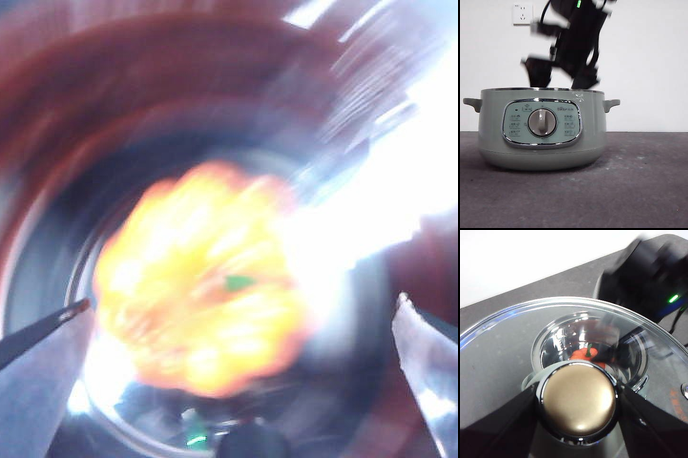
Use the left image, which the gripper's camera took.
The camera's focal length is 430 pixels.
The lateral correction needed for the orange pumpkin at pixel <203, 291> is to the left.
